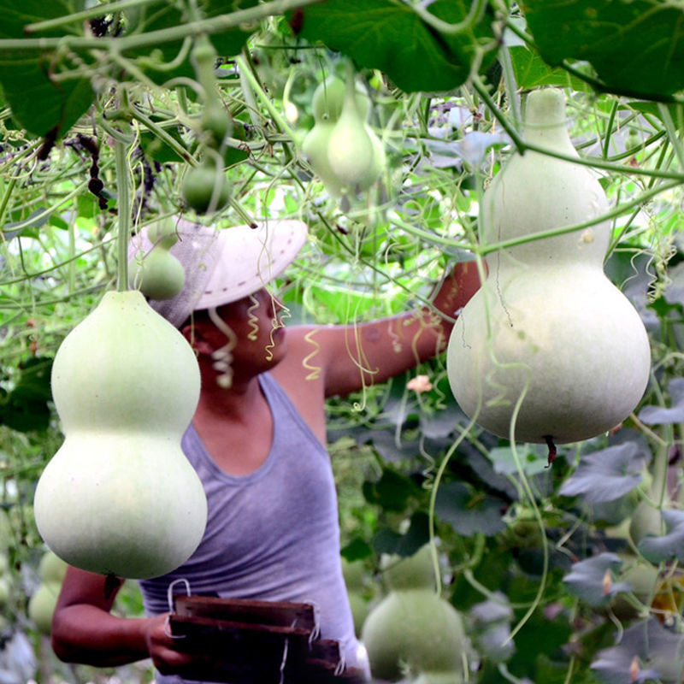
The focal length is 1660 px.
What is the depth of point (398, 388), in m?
3.156
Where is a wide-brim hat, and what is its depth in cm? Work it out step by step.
Pixel: (222, 261)
Edge pixels: (130, 261), (304, 238)
Size in the image = sqrt((304 - 130)^2 + (261 - 238)^2) = 176 px
Physical size: about 26.0 cm
Depth = focal length * physical size / size in the image = 1660 * 26.0 / 176 = 245.2 cm
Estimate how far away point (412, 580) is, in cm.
341.3
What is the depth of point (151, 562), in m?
1.716
